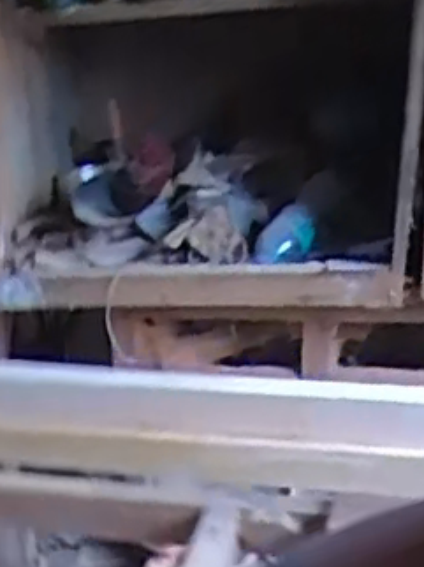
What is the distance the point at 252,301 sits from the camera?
5.751 feet

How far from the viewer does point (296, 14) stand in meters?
1.830

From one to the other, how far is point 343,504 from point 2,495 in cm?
36.5

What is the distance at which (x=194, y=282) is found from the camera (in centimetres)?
173.5

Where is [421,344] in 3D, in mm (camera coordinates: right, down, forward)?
(378, 111, 1838)

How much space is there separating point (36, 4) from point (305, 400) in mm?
1175

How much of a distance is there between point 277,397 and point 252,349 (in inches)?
48.00

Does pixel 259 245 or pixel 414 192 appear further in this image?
pixel 259 245

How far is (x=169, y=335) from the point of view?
2018mm

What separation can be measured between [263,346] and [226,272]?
44.6 centimetres

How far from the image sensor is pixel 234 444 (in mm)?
924

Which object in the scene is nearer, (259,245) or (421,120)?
(421,120)

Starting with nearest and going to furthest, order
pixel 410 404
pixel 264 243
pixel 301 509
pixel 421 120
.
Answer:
pixel 410 404 → pixel 301 509 → pixel 421 120 → pixel 264 243

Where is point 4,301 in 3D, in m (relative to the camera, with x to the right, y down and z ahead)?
(-0.380, 0.035, 1.861)

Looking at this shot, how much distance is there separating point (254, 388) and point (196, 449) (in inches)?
3.26

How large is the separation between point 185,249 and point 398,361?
1.451 feet

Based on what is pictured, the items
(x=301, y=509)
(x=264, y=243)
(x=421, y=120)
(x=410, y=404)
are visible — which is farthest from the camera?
(x=264, y=243)

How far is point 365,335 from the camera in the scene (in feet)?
6.250

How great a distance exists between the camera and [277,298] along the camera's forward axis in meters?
1.774

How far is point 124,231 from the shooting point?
1.909 metres

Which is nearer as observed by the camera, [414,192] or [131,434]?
[131,434]

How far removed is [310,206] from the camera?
71.63 inches

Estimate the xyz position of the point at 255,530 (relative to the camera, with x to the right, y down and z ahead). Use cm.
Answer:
(4.4, 24.4, 98.3)
